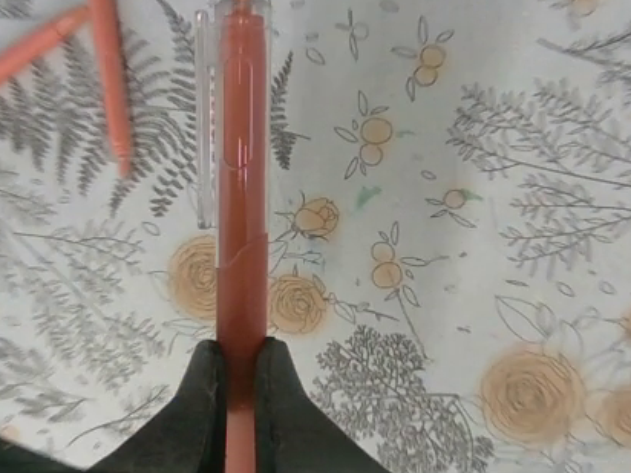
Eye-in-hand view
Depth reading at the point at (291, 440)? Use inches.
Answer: About 3.4 inches
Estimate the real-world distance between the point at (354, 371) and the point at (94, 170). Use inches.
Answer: About 6.0 inches
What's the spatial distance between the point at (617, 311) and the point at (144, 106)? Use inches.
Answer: About 8.6 inches
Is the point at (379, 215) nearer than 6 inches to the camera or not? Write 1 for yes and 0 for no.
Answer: 0
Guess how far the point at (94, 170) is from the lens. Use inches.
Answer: About 12.0 inches
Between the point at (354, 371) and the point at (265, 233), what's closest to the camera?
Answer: The point at (265, 233)
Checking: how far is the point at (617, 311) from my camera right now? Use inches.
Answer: About 10.9 inches
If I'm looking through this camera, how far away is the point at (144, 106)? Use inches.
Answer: About 11.8 inches
